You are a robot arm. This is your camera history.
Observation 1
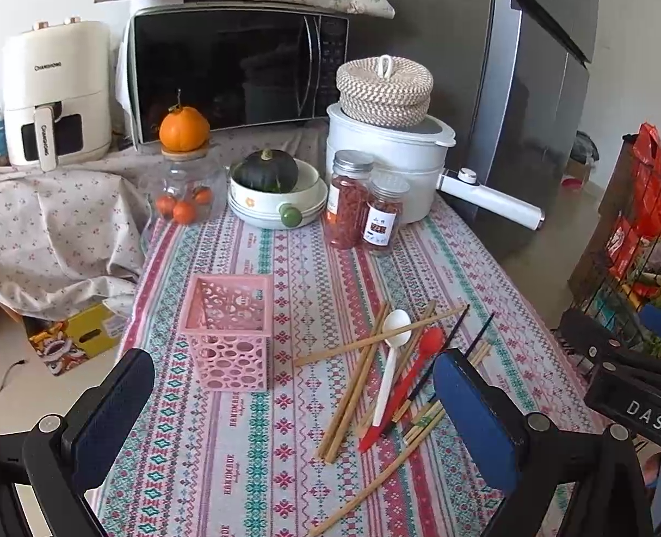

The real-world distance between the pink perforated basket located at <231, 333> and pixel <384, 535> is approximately 9 inches.
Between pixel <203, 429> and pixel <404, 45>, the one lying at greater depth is pixel <404, 45>.
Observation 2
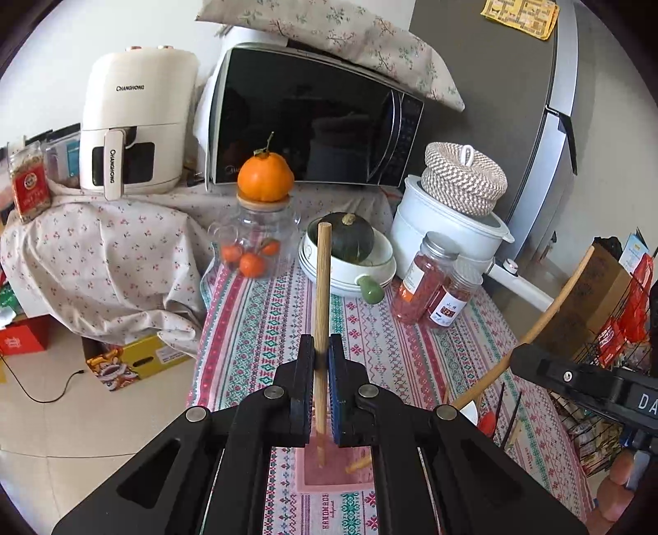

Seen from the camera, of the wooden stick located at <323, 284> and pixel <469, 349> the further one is pixel <469, 349>.
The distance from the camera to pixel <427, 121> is 25 inches.
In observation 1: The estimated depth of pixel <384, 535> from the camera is 8 inches.
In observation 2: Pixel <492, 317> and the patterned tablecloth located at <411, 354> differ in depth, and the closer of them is the patterned tablecloth located at <411, 354>.
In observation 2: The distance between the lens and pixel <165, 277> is 17 inches.
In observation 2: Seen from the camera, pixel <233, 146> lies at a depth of 14 inches.
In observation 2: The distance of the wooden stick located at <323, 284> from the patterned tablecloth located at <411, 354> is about 11 inches.
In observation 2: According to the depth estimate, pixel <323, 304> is 5 inches from the camera.
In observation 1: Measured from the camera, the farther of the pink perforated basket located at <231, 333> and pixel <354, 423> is pixel <354, 423>.
